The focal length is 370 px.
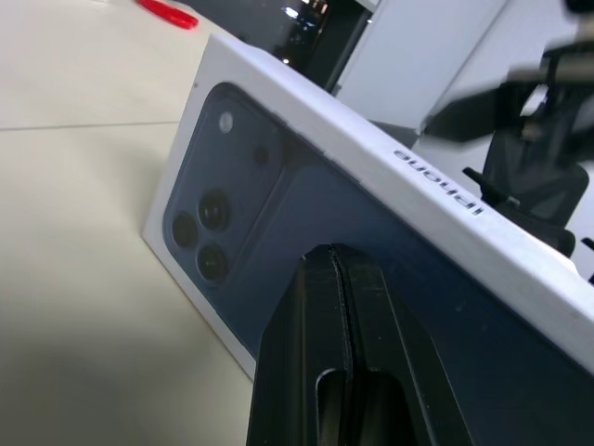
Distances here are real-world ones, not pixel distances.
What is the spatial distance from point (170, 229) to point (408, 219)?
0.349 feet

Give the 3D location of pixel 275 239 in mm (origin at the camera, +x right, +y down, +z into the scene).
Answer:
(-7, 5, 119)

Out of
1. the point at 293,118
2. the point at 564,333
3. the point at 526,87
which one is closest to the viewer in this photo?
the point at 564,333

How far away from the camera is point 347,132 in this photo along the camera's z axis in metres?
0.10

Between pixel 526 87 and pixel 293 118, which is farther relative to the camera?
pixel 526 87

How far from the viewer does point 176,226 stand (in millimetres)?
154

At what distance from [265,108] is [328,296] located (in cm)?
7.1

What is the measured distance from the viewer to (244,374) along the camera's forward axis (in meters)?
0.14

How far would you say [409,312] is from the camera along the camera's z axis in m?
0.07

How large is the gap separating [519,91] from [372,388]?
0.652ft

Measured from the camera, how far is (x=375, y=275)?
0.08 m

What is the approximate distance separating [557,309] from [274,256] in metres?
0.08

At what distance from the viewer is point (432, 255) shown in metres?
0.09

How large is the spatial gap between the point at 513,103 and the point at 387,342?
0.19 metres

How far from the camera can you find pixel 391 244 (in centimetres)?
9.5

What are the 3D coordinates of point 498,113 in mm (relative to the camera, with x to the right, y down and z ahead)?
(112, -62, 200)

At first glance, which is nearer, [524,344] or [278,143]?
[524,344]

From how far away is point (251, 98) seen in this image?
0.391ft

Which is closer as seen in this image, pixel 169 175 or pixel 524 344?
pixel 524 344

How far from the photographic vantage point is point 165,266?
167 mm

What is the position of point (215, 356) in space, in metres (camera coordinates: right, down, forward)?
(-0.032, 0.052, 0.143)

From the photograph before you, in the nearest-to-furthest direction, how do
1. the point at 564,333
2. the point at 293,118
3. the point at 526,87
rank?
the point at 564,333 < the point at 293,118 < the point at 526,87

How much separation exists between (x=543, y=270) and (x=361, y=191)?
4.7 cm
